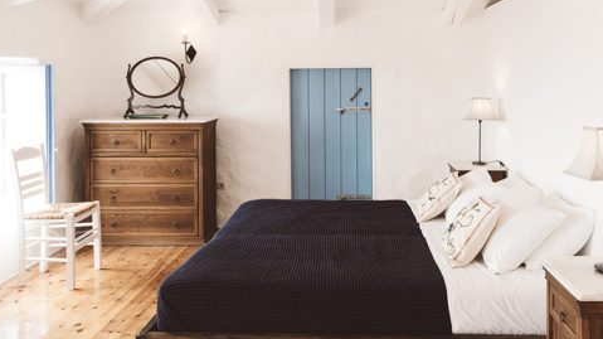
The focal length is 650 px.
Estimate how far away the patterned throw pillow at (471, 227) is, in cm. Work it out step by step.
Edges: (487, 200), (449, 265)
Real span ≈ 35.9 cm
Span in pixels = √((487 − 449)² + (265 − 200)²) = 75 px
Distance from the camera = focal length × real span / span in pixels = 650 × 35.9 / 75 = 311.1 cm
